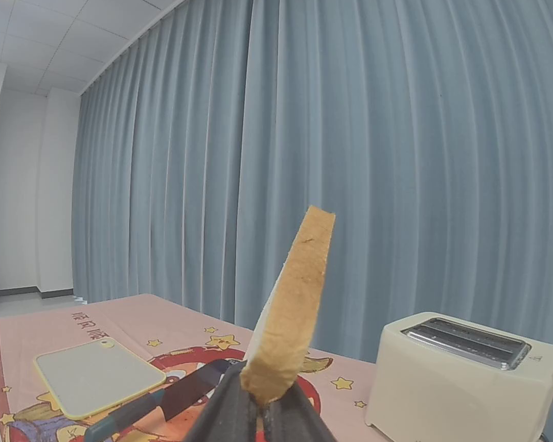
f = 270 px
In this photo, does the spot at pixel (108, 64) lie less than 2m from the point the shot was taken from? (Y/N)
N

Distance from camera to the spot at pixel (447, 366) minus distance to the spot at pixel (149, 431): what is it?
approximately -0.048m

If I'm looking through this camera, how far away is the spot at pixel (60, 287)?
approximately 2.792m

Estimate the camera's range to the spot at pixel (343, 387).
approximately 0.418m

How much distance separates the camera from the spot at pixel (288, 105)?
approximately 1.158m

